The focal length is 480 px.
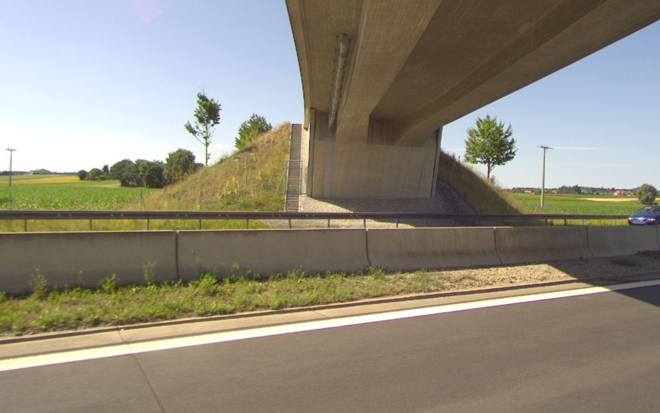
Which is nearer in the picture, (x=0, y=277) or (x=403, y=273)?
(x=0, y=277)

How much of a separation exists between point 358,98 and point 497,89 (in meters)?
5.97

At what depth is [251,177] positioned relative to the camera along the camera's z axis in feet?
106

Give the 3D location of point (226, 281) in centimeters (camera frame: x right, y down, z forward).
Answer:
(-154, 107, 719)

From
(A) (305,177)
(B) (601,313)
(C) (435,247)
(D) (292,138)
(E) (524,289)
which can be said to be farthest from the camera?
(D) (292,138)

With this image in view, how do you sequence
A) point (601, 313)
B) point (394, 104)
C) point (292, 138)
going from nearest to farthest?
point (601, 313) < point (394, 104) < point (292, 138)

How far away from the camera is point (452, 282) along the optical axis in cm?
858

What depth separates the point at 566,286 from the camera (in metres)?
8.59

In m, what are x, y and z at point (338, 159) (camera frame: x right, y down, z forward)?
(0.53, -2.98, 31.72)

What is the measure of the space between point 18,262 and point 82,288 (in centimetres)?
84

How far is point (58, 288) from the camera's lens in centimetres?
625

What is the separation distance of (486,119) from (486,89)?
82.0 ft

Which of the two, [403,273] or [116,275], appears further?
[403,273]

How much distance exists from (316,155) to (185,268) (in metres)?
23.9

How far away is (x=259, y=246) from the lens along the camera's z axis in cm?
796

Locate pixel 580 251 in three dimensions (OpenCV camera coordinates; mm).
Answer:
(6389, 1093, 12315)

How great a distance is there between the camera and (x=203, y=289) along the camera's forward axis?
6.84 m

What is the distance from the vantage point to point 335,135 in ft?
100

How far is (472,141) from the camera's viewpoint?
4392 cm

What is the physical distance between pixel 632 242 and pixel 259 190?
865 inches

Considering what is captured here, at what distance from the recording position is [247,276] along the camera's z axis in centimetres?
760

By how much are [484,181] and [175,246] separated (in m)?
38.7

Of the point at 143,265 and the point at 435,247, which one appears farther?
the point at 435,247
